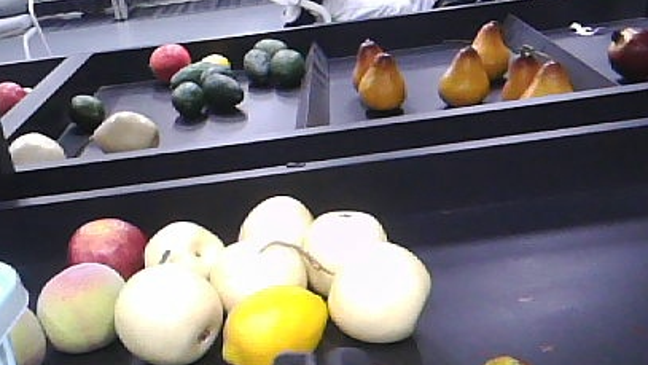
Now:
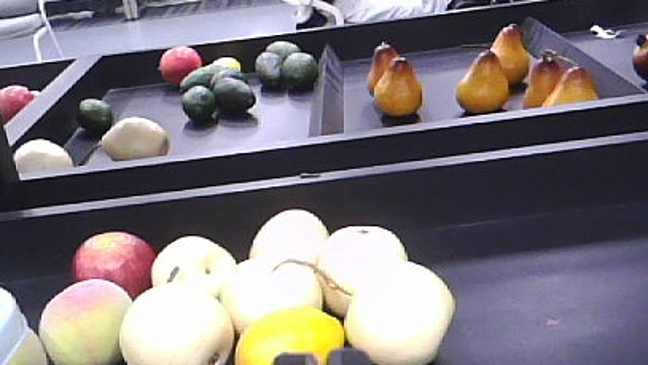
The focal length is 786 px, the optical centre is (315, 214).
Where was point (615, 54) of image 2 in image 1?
[591, 50]
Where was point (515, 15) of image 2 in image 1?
[496, 12]
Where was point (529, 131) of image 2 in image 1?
[507, 122]
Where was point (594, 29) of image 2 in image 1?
[574, 26]
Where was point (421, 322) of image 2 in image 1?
[399, 299]
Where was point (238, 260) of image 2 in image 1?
[226, 243]
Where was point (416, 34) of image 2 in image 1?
[400, 31]
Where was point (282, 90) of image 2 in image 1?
[270, 85]
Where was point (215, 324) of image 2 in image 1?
[205, 303]
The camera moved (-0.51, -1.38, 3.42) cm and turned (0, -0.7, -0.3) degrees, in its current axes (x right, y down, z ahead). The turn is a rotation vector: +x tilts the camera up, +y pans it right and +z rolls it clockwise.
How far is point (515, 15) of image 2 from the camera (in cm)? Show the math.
Same point in image 1: (496, 12)
Lens distortion: small
Without the rotation = (496, 12) rotated by (0, 0.7, 0.3) degrees = (507, 12)
Parallax in x = 507 - 515 = -8 px, too small to triangulate
Depth ≈ 154.1 cm
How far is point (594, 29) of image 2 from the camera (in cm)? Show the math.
Same point in image 1: (574, 26)
Lens distortion: small
Without the rotation = (574, 26) rotated by (0, 0.7, 0.3) degrees = (586, 27)
Parallax in x = 586 - 594 = -8 px, too small to triangulate
Depth ≈ 152.5 cm
